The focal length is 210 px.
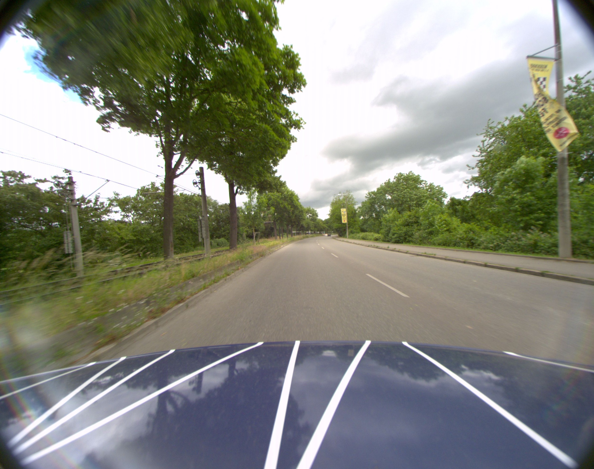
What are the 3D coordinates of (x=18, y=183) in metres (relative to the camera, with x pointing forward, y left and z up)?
(15.69, 21.06, 4.03)

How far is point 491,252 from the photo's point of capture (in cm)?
1141

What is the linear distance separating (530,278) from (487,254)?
4998 millimetres

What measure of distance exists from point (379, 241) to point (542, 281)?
2176 centimetres

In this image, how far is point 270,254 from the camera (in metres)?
17.2

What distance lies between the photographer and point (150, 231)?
25131mm

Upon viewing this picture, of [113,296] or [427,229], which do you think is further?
[427,229]

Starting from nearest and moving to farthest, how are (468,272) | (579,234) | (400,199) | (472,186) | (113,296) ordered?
(113,296), (468,272), (579,234), (472,186), (400,199)

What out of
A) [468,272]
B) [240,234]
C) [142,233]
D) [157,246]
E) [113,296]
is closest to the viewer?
[113,296]

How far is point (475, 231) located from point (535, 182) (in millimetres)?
4085

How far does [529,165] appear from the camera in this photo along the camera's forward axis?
472 inches

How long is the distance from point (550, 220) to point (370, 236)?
25.7 m

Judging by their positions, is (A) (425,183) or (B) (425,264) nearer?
(B) (425,264)

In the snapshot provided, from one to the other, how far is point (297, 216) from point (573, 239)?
4201cm

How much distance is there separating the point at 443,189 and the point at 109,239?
2369 inches

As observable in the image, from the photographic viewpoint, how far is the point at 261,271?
10.0 m

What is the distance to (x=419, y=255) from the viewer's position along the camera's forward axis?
13042 mm

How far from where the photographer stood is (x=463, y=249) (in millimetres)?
14534

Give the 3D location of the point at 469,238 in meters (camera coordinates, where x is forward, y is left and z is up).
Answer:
(14.55, -11.92, -0.11)

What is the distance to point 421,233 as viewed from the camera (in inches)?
750

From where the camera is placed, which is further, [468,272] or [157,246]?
[157,246]

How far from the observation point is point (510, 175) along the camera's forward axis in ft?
41.9

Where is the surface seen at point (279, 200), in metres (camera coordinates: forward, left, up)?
(36.33, 3.32, 6.30)
